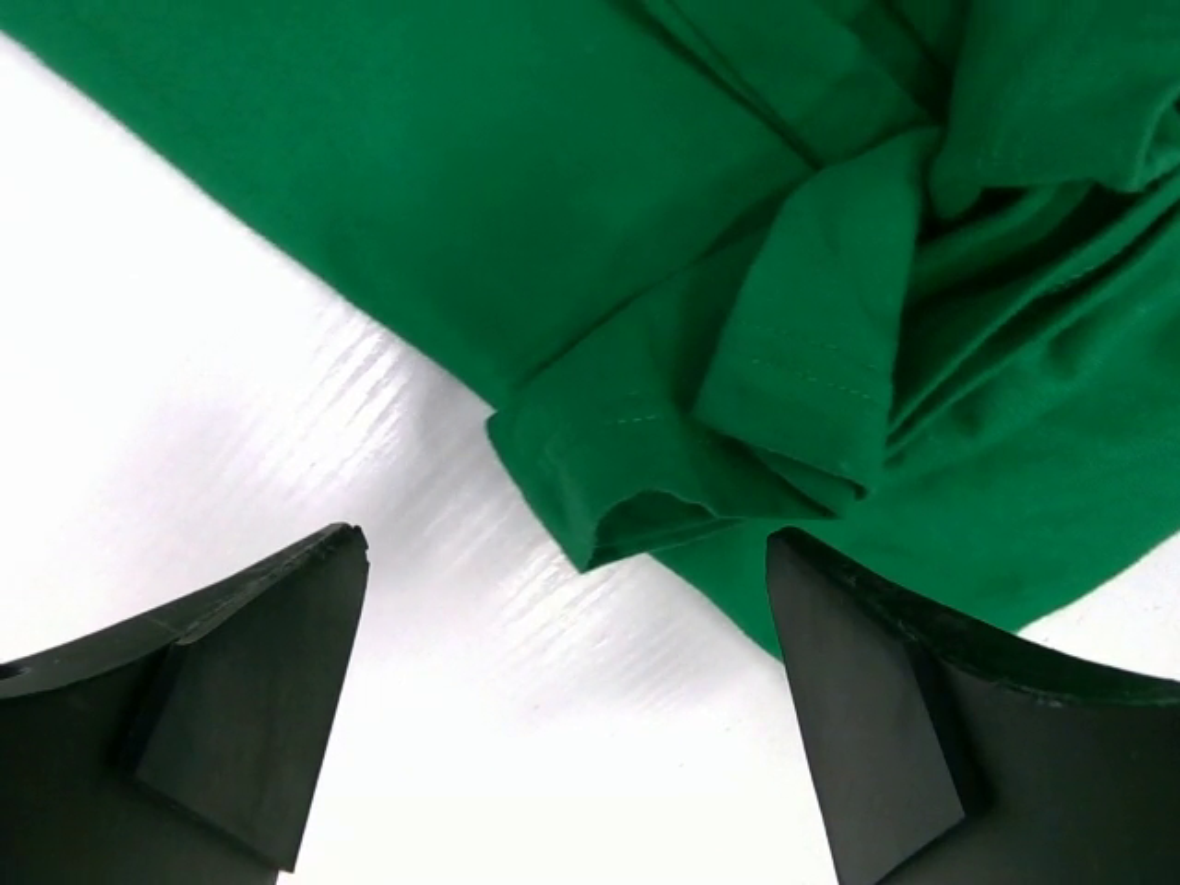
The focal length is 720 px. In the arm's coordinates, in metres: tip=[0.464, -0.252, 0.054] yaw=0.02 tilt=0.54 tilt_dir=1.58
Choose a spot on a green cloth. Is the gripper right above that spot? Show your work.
Green cloth: pixel (821, 266)
Spot straight below the gripper: (567, 531)
Gap right in the picture ≈ 0.046 m
Gap up in the picture ≈ 0.053 m
Picture right, in the arm's axes = (cos(yaw), sin(yaw)) = (cos(0.02), sin(0.02)) = (1.000, 0.020)
Picture up, in the arm's axes = (-sin(yaw), cos(yaw)) = (-0.020, 1.000)
Move = gap right × picture right + gap up × picture up = 0.046 × (1.000, 0.020) + 0.053 × (-0.020, 1.000) = (0.045, 0.054) m
New position = tip + move = (0.464, -0.252) + (0.045, 0.054) = (0.509, -0.198) m
Length of the move = √(0.045² + 0.054²) = 0.070 m
Lined up (within 0.02 m)? 0.070 ≥ 0.02, so no
